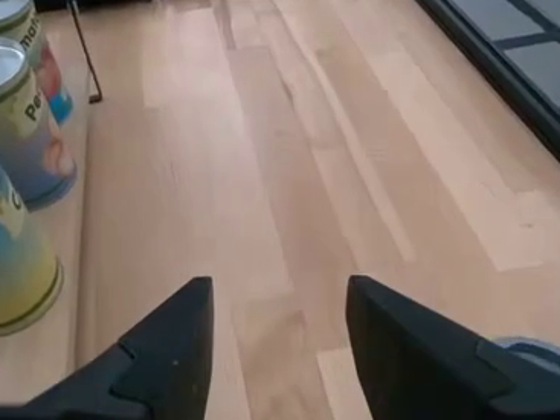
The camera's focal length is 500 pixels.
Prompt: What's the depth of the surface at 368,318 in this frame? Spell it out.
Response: Nine centimetres.

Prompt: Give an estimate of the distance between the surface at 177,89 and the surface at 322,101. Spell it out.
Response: Fifteen centimetres.

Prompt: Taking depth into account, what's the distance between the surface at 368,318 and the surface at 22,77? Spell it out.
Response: Twenty-eight centimetres.

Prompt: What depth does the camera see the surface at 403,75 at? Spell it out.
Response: Fifty-two centimetres.

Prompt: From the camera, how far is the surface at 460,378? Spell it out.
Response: Six centimetres.

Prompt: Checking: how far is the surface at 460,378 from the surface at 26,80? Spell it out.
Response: Thirty-one centimetres.

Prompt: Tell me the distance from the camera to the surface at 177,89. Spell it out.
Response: Fifty-one centimetres.

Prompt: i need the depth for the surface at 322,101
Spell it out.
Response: Forty-nine centimetres.

